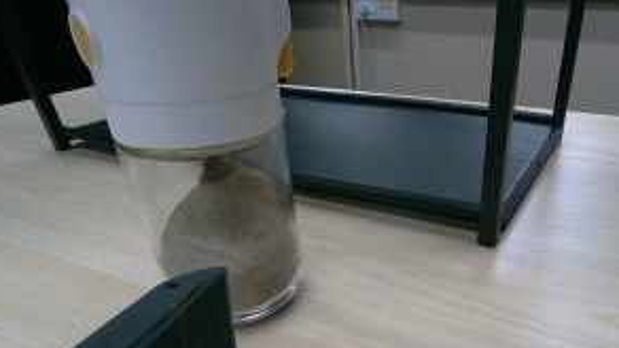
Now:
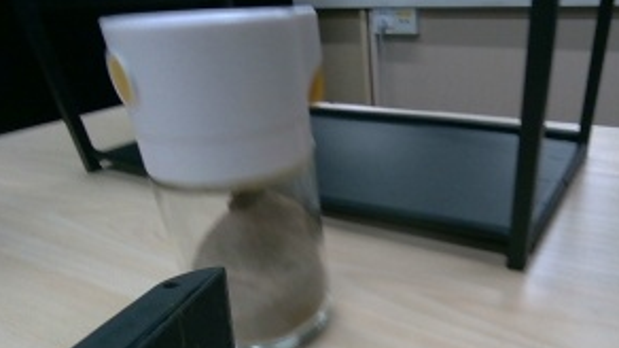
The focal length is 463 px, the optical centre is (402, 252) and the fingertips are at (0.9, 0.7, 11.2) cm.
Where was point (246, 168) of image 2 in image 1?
[215, 135]
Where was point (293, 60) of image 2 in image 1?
[261, 23]
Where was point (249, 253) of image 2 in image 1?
[219, 224]
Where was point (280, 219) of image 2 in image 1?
[251, 191]
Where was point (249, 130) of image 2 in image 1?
[215, 93]
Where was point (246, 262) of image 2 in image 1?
[216, 232]
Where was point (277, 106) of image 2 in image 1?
[244, 70]
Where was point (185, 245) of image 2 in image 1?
[153, 214]
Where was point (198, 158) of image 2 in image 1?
[164, 122]
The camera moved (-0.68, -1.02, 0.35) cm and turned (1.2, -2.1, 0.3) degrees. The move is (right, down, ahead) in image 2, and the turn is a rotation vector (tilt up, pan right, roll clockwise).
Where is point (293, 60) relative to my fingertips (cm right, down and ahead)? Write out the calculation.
In image 1: (261, 23)
Lens distortion: small, but there's too little parallax to triangulate reliably
Estimated depth ≈ 20.2 cm
Right of the camera = (x − centre x) × depth ÷ focal length = (293 − 402) × 20.2 ÷ 463 = -4.8 cm
Down from the camera = (y − centre y) × depth ÷ focal length = (60 − 252) × 20.2 ÷ 463 = -8.4 cm
From the fingertips = (right, down, depth) − fingertips = (-4.8, -8.4, 20.2) − (0.9, 0.7, 11.2) = (-5.7, -9.1, 9.0) cm
Between the fingers? no
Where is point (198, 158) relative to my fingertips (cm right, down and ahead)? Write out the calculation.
In image 1: (164, 122)
Lens distortion: small
With the camera's turn undone = (164, 122) rotated by (-1.2, 2.1, -0.3) degrees = (186, 136)
Shift in y = 136 − 158 = -22 px
Pixels from centre = 136 − 252 = -116 px
Depth = (focal length × move down − pixels from centre × move ahead) ÷ shift = (463 × (-1.02) − (-116) × 0.35) ÷ (-22) = (-472.26 − (-40.6)) ÷ (-22) = -431.66 ÷ (-22) = 19.6 cm
Right of the camera = (x − centre x) × depth ÷ focal length = (198 − 402) × 19.6 ÷ 463 = -8.6 cm
Down from the camera = (y − centre y) × depth ÷ focal length = (158 − 252) × 19.6 ÷ 463 = -4.0 cm
From the fingertips = (right, down, depth) − fingertips = (-8.6, -4.0, 19.6) − (0.9, 0.7, 11.2) = (-9.5, -4.7, 8.4) cm
Between the fingers? no
